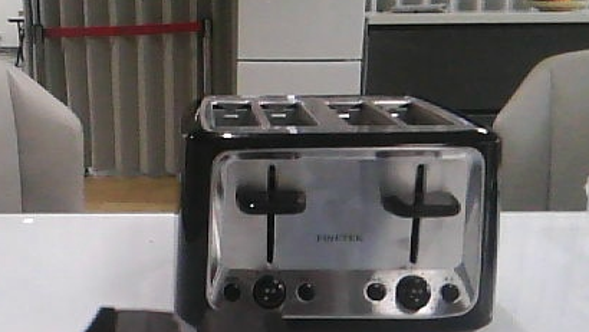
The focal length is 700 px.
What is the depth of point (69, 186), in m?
1.684
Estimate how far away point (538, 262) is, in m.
0.771
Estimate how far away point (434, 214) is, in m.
0.534
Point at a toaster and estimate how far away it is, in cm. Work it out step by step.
Pixel: (341, 214)
Edges: (180, 211), (498, 218)
Size in the image = sqrt((498 - 180)^2 + (218 - 211)^2) = 318 px
Actual size: about 25.3 cm
Depth = focal length * actual size / size in the image = 700 * 25.3 / 318 = 55.7 cm
